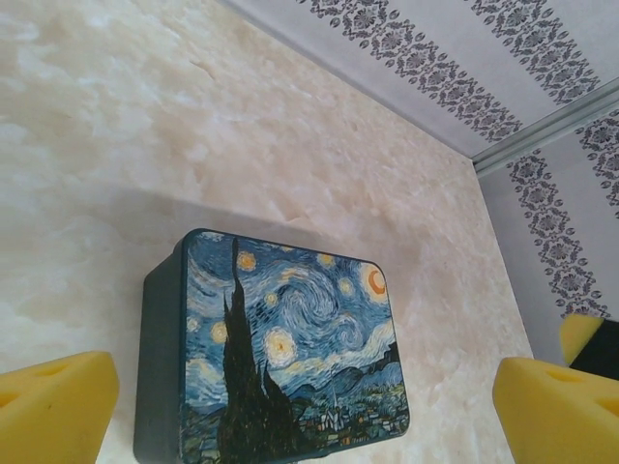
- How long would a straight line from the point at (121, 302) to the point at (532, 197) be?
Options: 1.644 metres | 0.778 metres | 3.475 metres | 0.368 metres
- 0.778 metres
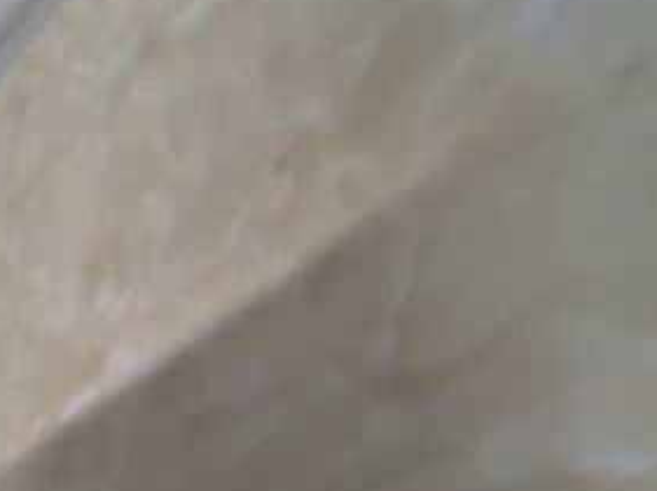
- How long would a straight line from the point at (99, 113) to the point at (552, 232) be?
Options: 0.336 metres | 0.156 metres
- 0.156 metres
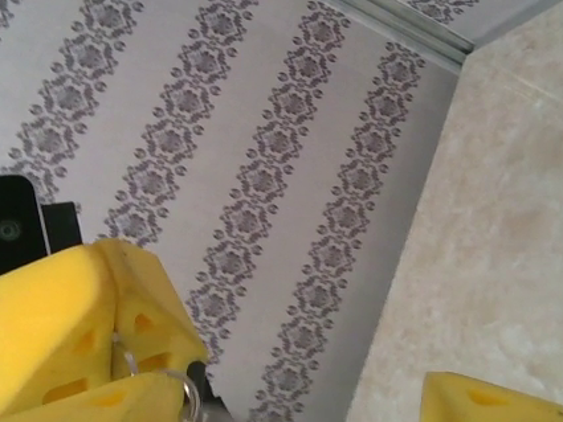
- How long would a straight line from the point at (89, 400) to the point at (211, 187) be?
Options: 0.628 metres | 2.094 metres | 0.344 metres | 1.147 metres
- 0.628 metres
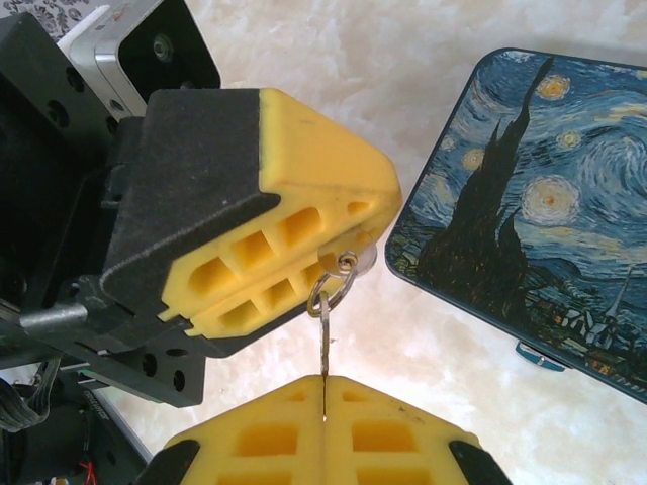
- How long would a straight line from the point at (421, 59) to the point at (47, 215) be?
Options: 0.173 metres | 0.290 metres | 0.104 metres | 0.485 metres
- 0.290 metres
